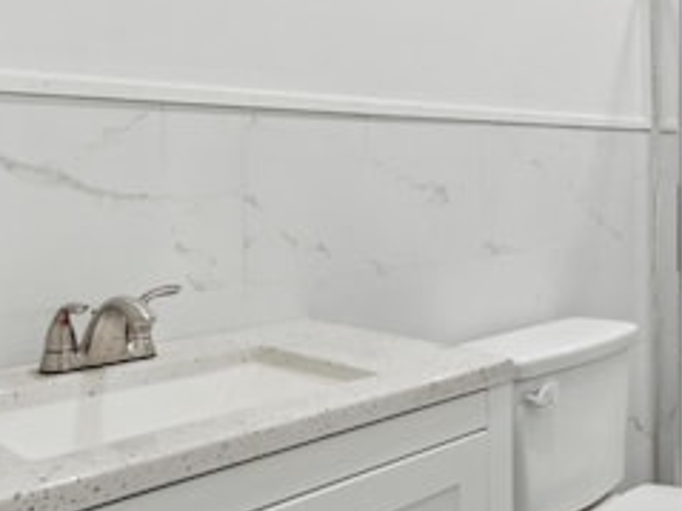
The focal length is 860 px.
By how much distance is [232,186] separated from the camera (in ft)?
4.62

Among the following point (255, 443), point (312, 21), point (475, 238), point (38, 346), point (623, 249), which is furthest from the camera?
point (623, 249)

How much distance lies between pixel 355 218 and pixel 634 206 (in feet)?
3.20

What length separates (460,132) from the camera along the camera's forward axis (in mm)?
1727

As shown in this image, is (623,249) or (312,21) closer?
(312,21)

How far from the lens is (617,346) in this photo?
1713 millimetres

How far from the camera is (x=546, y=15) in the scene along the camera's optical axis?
75.0 inches

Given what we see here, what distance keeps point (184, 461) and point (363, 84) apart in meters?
0.90

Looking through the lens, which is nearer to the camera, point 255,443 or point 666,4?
point 255,443

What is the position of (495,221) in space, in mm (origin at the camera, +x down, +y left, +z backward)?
(-76, -336, -1811)

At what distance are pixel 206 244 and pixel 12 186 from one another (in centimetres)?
29

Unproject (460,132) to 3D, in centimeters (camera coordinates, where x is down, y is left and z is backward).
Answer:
(-25, -25, -173)

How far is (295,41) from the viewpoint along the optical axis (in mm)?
1468

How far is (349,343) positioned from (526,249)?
0.70 meters

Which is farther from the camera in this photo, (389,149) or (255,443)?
(389,149)

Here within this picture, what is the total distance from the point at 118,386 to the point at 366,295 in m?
0.55

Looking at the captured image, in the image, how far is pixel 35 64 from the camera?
1.22 metres

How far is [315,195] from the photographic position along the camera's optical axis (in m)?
1.51

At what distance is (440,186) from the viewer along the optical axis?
170 centimetres

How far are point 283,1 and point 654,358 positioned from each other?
1455 millimetres

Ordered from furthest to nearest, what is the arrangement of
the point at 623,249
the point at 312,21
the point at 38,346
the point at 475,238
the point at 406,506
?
1. the point at 623,249
2. the point at 475,238
3. the point at 312,21
4. the point at 38,346
5. the point at 406,506

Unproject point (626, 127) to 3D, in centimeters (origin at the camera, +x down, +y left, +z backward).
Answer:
(-34, -75, -214)

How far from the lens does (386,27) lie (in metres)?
1.59
